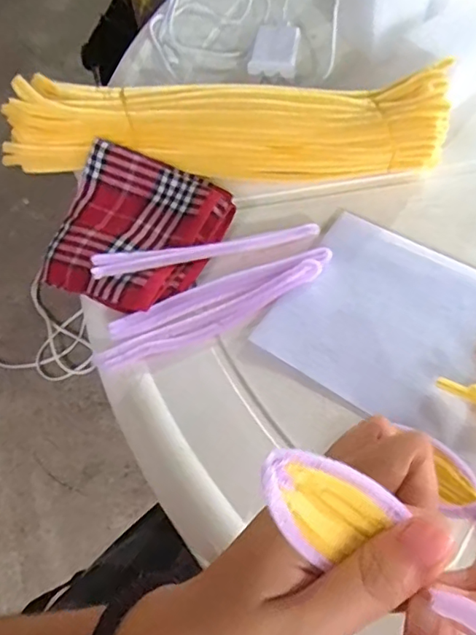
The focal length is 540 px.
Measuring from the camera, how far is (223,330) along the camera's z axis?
334 millimetres

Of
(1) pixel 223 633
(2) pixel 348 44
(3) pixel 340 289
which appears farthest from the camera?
(2) pixel 348 44

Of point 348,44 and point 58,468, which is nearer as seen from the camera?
point 348,44

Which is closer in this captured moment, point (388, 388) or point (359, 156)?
point (388, 388)

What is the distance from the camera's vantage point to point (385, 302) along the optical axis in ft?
1.101

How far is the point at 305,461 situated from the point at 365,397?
14.9 centimetres

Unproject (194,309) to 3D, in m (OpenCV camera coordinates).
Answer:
(-0.027, -0.005, 0.336)

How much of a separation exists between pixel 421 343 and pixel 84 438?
910mm

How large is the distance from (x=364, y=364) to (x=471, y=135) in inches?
8.24

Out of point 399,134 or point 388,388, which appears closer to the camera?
point 388,388

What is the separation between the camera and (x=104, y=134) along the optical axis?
0.378m

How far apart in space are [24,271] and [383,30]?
1.019 m

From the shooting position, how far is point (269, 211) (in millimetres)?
383

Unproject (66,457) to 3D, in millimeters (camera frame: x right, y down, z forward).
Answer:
(-342, 280, 1075)

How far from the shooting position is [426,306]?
1.086 feet

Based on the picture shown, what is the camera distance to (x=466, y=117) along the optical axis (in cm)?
41.2

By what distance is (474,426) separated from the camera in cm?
29.3

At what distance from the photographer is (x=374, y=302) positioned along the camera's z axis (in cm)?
33.6

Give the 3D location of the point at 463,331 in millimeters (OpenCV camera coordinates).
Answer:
(135, 8, 319)

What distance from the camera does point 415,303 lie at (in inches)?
13.11

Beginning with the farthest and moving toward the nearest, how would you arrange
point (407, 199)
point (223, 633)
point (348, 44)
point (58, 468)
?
1. point (58, 468)
2. point (348, 44)
3. point (407, 199)
4. point (223, 633)

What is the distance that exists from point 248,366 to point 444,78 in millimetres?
228

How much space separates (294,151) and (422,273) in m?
0.121
